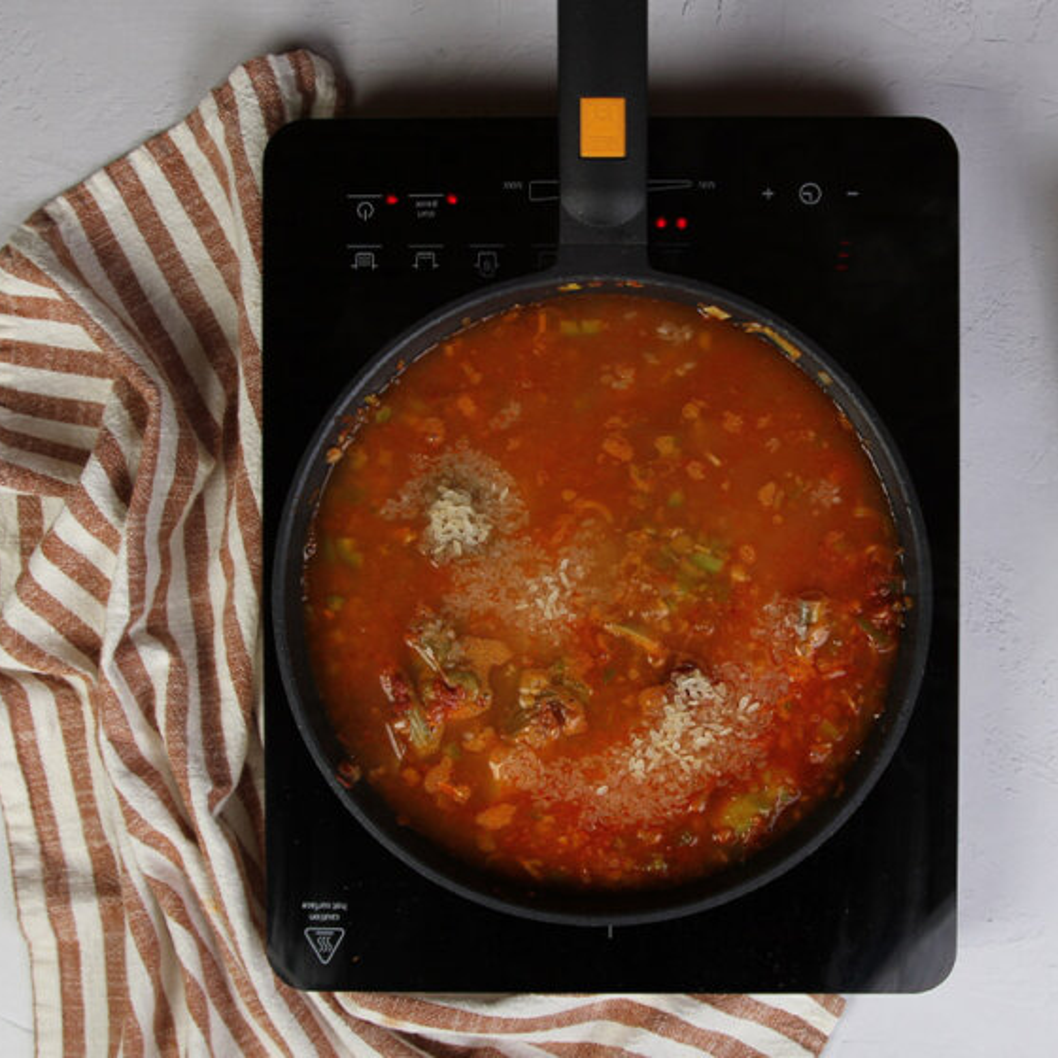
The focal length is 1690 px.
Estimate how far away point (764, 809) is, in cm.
67.5
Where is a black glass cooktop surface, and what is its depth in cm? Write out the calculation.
Pixel: (724, 231)
Opposite edges: (633, 987), (656, 125)
Size in the image = √((656 − 633)² + (987 − 125)²) = 862 px
Actual size ≈ 34.7 cm
Depth = focal length × actual size ÷ size in the image = 1690 × 34.7 ÷ 862 = 68.0 cm
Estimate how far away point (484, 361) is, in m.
0.670
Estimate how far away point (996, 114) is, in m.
0.728
